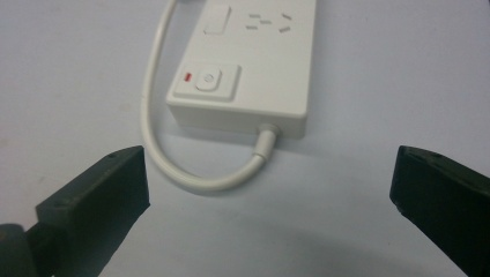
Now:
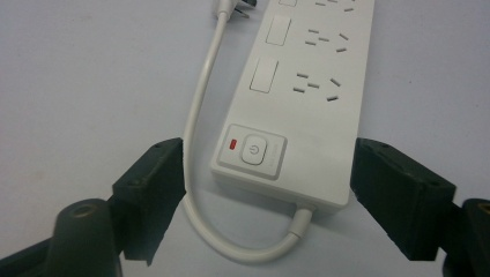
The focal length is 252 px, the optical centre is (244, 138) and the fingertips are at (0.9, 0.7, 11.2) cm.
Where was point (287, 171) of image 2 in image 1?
[243, 93]
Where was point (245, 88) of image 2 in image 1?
[200, 33]
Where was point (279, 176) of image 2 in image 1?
[235, 98]
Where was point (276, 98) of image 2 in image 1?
[230, 37]
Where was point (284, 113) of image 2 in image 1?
[238, 47]
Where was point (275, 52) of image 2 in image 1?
[227, 1]
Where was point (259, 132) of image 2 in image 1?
[213, 64]
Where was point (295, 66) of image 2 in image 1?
[246, 9]
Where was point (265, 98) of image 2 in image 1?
[219, 38]
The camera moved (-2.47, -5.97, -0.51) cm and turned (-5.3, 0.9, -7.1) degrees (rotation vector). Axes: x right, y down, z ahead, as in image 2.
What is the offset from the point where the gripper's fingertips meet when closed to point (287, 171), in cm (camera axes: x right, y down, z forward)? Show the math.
In image 1: (243, 93)
Lens distortion: small
With the camera's turn undone = (243, 93) rotated by (5.3, -0.9, 7.1) degrees = (246, 69)
Parallax in y = 69 - 171 = -102 px
Pixels from centre = 69 - 138 = -69 px
Depth = (focal length * move down - pixels from centre * move ahead) / parallax = (252 * (-5.97) - (-69) * (-0.51)) / (-102) = (-1504.44 - 35.19) / (-102) = -1539.63 / (-102) = 15.1 cm
Right of the camera = (x - centre x) * depth / focal length = (287 - 244) * 15.1 / 252 = 2.6 cm
Down from the camera = (y - centre y) * depth / focal length = (171 - 138) * 15.1 / 252 = 2.0 cm
Offset = (right, down, depth) - fingertips = (2.6, 2.0, 15.1) - (0.9, 0.7, 11.2) = (1.7, 1.3, 3.9) cm
Is that point where the fingertips would close? no
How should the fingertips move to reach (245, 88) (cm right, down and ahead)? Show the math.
In image 1: (200, 33)
Lens distortion: small
With the camera's turn undone = (200, 33) rotated by (5.3, -0.9, 7.1) degrees = (209, -1)
Parallax in y = -1 - 88 = -89 px
Pixels from centre = -1 - 138 = -139 px
Depth = (focal length * move down - pixels from centre * move ahead) / parallax = (252 * (-5.97) - (-139) * (-0.51)) / (-89) = (-1504.44 - 70.89) / (-89) = -1575.33 / (-89) = 17.7 cm
Right of the camera = (x - centre x) * depth / focal length = (245 - 244) * 17.7 / 252 = 0.1 cm
Down from the camera = (y - centre y) * depth / focal length = (88 - 138) * 17.7 / 252 = -3.5 cm
Offset = (right, down, depth) - fingertips = (0.1, -3.5, 17.7) - (0.9, 0.7, 11.2) = (-0.8, -4.2, 6.5) cm
Is that point where the fingertips would close? no
